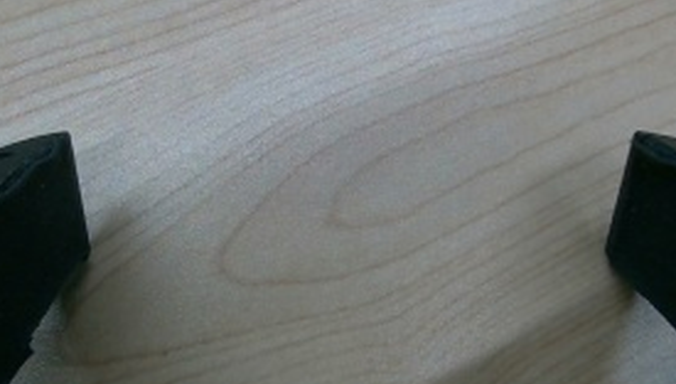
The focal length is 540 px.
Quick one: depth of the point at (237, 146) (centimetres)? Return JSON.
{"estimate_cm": 10.4}
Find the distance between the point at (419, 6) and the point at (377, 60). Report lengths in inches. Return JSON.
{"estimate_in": 0.7}
